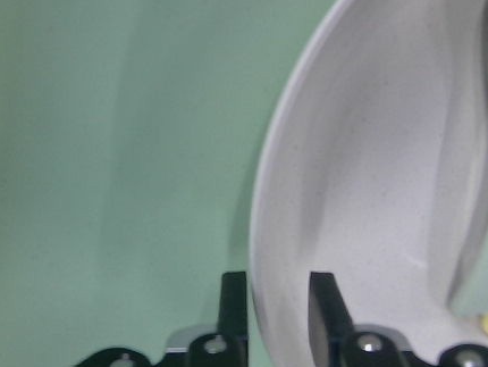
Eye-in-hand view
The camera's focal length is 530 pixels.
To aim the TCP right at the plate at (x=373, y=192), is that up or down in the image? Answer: up
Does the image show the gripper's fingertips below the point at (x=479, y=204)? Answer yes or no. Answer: yes
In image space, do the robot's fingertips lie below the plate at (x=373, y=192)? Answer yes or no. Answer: yes
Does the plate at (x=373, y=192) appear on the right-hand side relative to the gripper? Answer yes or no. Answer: yes
